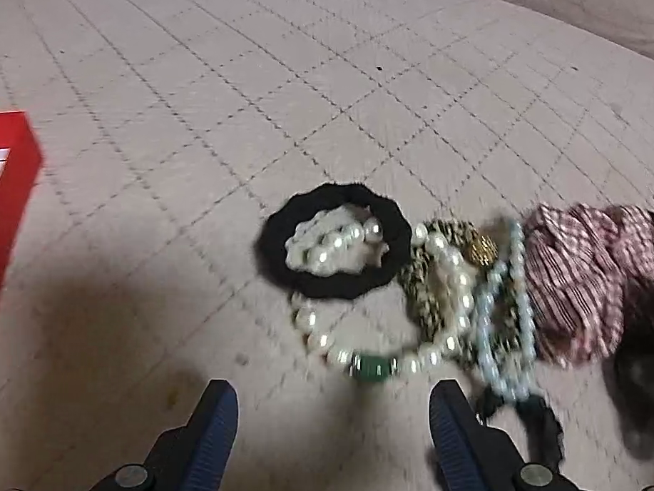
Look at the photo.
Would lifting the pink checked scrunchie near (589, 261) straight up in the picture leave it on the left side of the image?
no
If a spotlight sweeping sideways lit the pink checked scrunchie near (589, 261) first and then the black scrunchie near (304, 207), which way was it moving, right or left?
left
